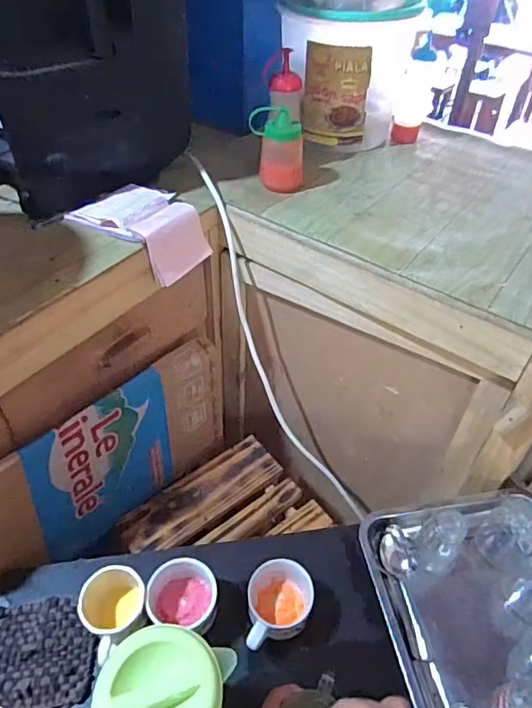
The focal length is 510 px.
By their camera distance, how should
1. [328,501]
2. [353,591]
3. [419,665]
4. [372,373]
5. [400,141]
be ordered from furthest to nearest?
[328,501], [400,141], [372,373], [353,591], [419,665]

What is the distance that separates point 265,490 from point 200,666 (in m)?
0.486

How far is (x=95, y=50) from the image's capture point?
0.680 metres

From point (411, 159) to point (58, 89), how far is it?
25.31 inches

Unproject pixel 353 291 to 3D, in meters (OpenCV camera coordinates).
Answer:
(0.132, -0.096, 0.783)

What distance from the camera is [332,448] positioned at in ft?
3.468

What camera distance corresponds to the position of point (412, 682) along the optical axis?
602 millimetres

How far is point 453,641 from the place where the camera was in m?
0.663

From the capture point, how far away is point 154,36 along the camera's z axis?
2.370 ft

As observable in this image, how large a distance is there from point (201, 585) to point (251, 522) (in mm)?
231

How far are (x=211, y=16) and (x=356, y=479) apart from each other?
2.993 ft

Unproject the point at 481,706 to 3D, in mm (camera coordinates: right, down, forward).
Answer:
(263, 431, 628)

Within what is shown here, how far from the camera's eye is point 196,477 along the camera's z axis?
960 mm

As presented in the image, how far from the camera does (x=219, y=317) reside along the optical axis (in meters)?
1.004

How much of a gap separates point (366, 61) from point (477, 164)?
11.47 inches

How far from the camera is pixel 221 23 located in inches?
35.94

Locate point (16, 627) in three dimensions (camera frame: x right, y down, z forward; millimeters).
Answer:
(-315, 346, 650)

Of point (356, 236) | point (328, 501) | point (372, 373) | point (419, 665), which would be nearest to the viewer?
point (419, 665)

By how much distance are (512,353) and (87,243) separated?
61.8cm

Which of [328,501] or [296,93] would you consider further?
[328,501]

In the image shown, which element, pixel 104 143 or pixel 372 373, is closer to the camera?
pixel 104 143

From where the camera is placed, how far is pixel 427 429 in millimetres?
887

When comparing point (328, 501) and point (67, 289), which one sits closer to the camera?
point (67, 289)
